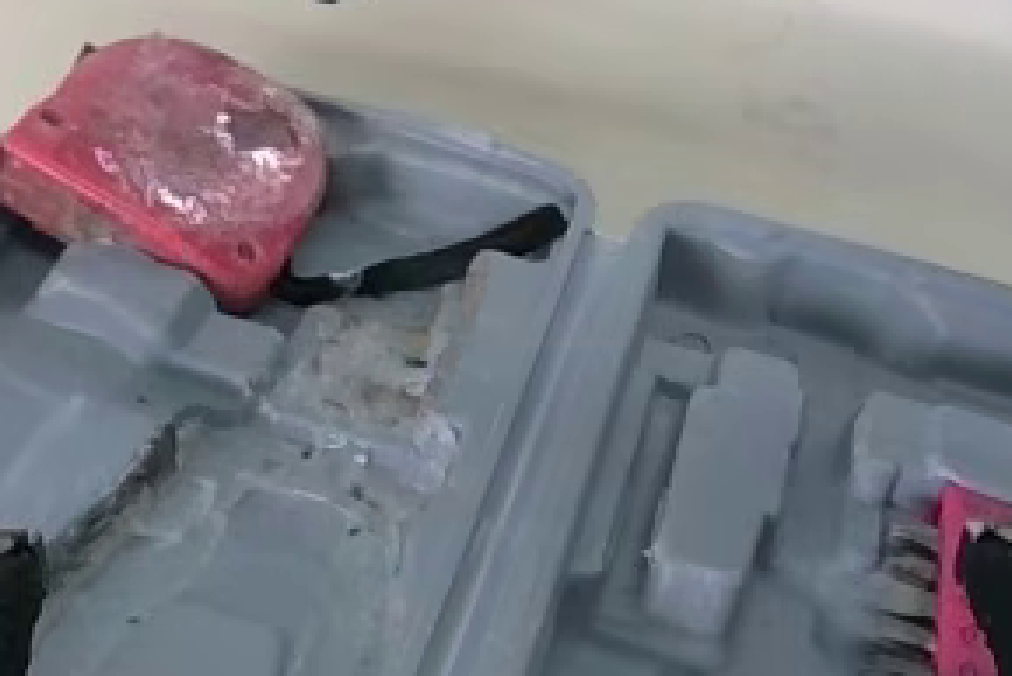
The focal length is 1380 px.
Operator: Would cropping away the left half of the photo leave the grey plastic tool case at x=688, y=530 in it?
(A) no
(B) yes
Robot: B
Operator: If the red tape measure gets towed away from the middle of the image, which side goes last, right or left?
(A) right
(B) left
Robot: A
